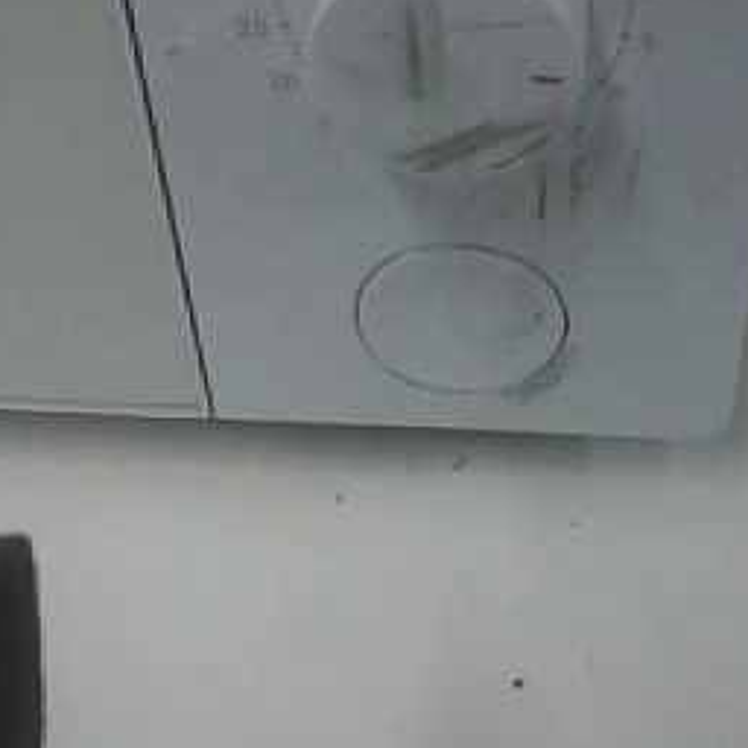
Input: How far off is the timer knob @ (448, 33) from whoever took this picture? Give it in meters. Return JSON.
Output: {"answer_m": 0.184}
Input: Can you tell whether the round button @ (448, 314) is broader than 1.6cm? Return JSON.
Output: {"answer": true}
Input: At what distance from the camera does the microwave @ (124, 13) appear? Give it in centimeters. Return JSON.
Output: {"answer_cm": 20.7}
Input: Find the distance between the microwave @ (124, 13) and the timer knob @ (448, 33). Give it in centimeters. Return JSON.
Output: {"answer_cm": 5.2}
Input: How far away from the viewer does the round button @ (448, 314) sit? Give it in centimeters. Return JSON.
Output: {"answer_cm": 24.1}
